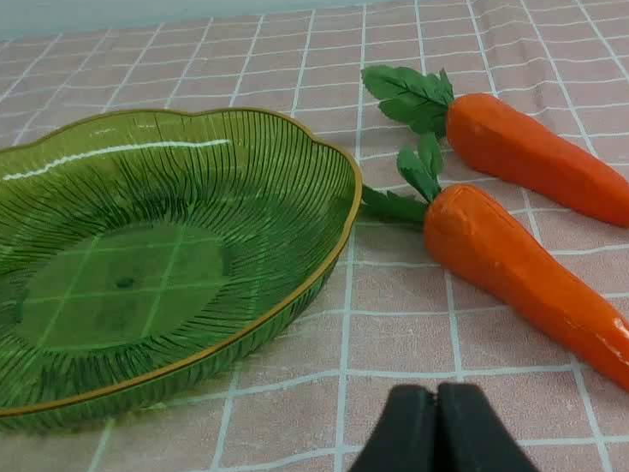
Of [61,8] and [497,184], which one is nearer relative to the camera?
[497,184]

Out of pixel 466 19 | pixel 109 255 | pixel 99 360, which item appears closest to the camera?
pixel 99 360

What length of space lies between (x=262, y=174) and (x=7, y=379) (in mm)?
173

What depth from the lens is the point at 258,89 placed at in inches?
24.12

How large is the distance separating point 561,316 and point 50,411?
0.656 feet

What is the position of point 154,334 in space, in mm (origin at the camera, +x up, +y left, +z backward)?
(-47, 75, -381)

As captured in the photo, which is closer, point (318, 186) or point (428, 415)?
point (428, 415)

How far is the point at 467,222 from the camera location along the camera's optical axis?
356mm

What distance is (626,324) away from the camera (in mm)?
305

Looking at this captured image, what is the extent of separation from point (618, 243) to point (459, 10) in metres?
0.381

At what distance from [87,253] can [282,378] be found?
0.530 ft

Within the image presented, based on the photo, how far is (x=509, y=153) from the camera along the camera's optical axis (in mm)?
430

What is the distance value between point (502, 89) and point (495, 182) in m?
0.133

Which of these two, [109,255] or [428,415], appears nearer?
[428,415]

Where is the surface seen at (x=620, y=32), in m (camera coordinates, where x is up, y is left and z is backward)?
(0.165, -0.248, -0.609)

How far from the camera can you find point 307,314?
1.223 ft

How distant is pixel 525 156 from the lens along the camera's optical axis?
0.423 m

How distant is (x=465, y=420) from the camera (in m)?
0.100

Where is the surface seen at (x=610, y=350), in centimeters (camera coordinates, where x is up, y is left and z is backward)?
(-4.6, -11.8, -29.8)

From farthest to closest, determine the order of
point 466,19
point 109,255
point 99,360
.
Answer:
point 466,19
point 109,255
point 99,360

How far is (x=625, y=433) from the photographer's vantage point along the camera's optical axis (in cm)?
28.5

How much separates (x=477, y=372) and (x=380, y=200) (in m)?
0.126

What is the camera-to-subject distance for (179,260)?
42.8 cm
